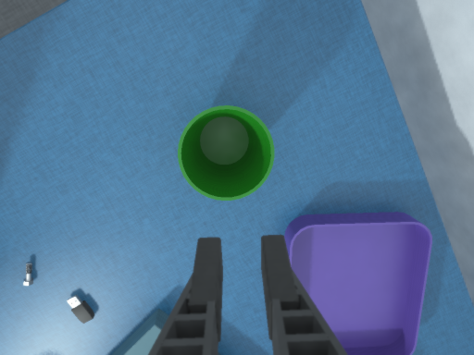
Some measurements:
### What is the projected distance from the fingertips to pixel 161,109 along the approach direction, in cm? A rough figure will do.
Approx. 26 cm.

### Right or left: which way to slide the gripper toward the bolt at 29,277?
Hmm, left.

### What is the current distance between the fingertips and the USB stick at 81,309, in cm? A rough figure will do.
roughly 36 cm

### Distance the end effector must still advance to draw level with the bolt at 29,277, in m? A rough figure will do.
Roughly 0.21 m ahead of the tips.

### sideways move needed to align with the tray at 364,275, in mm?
158 mm to the right or so.

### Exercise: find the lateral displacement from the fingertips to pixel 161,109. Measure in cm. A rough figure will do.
That's 8 cm to the left.

